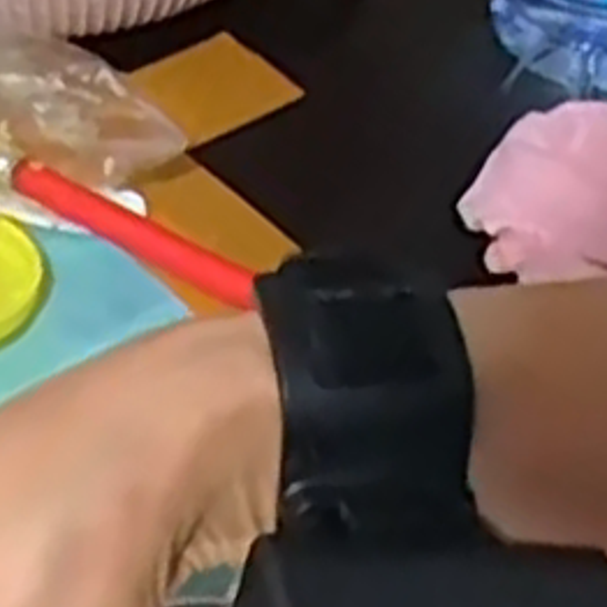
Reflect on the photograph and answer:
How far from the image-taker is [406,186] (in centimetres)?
56.1

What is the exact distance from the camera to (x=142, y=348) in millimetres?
262

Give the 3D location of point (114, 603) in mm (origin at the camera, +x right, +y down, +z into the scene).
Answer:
(-32, 50, 244)

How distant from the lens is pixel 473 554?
0.854 ft

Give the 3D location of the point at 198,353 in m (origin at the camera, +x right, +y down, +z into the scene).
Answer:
(-0.019, 0.009, 0.260)

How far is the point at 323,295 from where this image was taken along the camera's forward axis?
269 mm

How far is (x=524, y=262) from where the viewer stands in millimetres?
396

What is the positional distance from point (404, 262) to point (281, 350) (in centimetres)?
32.7

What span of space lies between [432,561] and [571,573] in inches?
1.09

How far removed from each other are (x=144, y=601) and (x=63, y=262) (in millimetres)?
167

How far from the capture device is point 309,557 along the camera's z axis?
246mm

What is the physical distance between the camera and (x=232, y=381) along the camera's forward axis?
25.7cm

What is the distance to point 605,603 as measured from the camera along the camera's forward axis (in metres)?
0.26

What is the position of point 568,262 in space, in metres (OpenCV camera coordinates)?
(0.069, -0.011, 0.386)

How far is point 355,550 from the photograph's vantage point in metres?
0.25

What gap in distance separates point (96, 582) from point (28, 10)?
0.778 feet

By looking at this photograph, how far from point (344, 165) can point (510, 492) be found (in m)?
0.30

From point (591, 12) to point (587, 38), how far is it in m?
0.01
